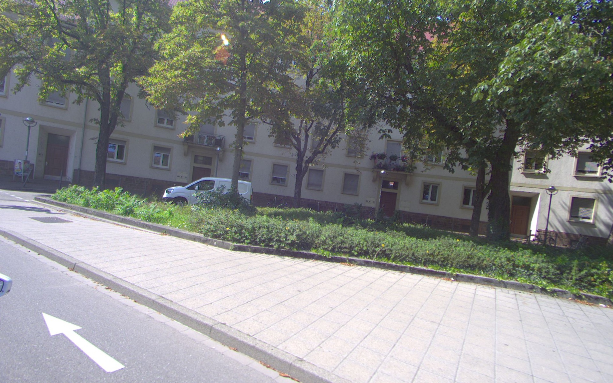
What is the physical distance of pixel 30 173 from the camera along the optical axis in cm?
1689

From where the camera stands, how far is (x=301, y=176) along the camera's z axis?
22605 mm

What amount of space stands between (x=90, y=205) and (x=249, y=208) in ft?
17.4

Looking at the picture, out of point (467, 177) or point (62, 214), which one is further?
point (467, 177)

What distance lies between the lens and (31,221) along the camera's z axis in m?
8.20

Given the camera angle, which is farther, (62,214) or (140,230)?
(62,214)

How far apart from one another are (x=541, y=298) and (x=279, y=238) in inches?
193

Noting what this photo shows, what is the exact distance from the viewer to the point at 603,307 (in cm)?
539

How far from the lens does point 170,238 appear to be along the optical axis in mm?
7372

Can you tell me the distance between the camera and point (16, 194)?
1356cm

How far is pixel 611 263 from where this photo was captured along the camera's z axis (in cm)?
656

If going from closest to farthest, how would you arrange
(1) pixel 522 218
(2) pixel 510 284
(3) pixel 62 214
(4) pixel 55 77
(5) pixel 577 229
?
(2) pixel 510 284, (3) pixel 62 214, (4) pixel 55 77, (5) pixel 577 229, (1) pixel 522 218

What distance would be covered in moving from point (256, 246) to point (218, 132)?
20.4m

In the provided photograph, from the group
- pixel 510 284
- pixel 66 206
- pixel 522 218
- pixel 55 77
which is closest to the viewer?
pixel 510 284

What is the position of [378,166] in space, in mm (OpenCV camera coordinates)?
(5597, -2573, 25128)

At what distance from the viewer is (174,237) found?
292 inches

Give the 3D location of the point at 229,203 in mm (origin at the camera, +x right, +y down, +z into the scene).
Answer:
(-2498, 90, 10080)

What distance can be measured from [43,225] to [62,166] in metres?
18.2

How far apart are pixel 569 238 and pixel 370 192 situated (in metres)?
13.8

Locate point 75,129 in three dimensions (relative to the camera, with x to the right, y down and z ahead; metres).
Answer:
(-15.93, -4.68, 21.64)

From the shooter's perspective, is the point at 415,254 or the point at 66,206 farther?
the point at 66,206

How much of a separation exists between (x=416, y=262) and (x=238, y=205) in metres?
5.75

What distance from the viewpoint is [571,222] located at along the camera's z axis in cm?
2163
